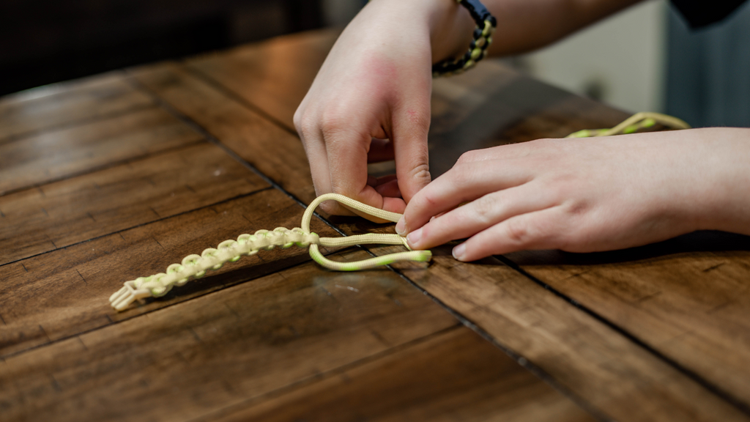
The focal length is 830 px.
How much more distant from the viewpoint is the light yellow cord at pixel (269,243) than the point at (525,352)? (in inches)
2.4 inches.
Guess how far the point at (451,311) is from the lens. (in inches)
14.6 inches.
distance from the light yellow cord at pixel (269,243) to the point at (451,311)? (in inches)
3.8 inches.
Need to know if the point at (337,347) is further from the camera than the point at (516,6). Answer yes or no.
No.
